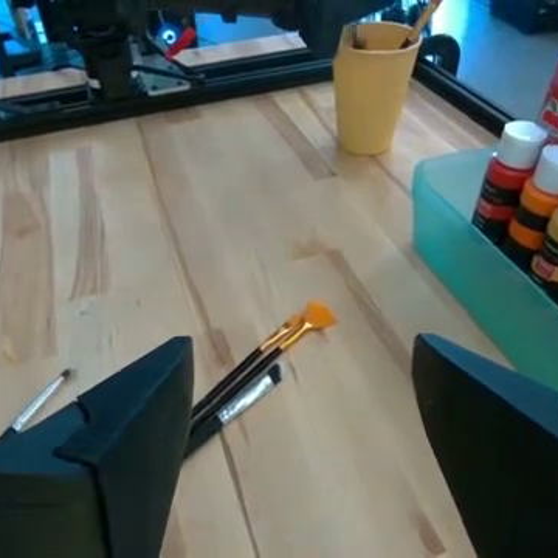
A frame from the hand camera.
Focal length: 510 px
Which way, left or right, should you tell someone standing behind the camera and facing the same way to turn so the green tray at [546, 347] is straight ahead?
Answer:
Right.
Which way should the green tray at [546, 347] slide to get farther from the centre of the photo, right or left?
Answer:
Right.
